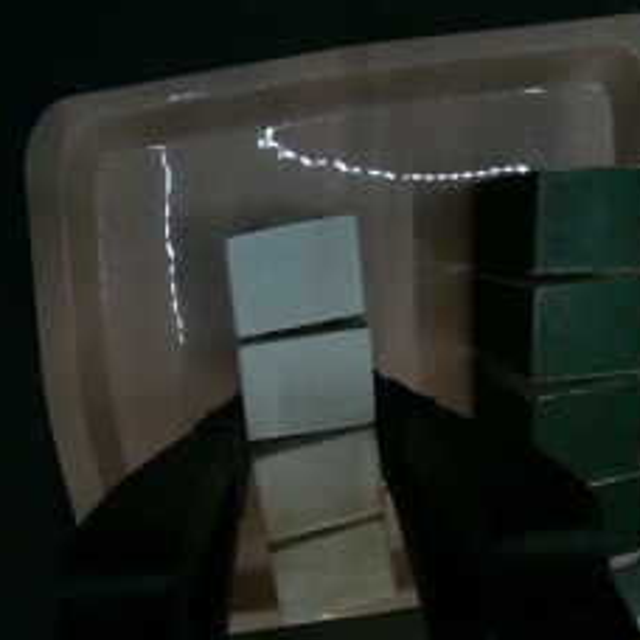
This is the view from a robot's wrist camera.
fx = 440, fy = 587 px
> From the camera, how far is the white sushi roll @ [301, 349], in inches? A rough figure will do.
Roughly 4 in from the viewpoint.
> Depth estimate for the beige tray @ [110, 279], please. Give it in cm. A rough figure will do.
15 cm.
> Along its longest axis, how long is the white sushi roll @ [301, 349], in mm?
About 34 mm.
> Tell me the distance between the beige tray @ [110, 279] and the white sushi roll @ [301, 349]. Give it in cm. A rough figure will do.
I'd say 7 cm.
